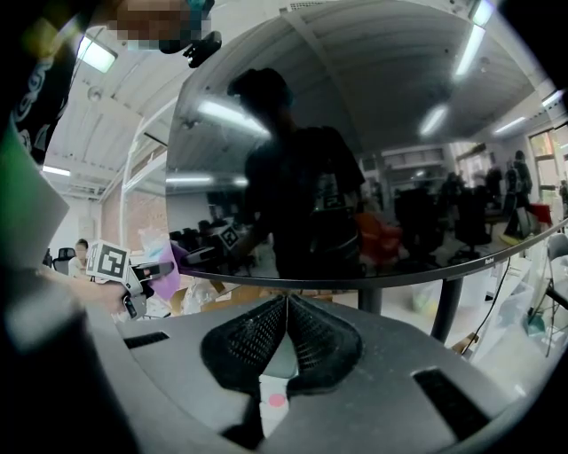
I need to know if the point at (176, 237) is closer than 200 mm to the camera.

No.

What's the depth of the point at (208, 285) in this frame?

The point at (208, 285) sits about 439 mm away.

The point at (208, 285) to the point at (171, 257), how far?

212 mm or so.

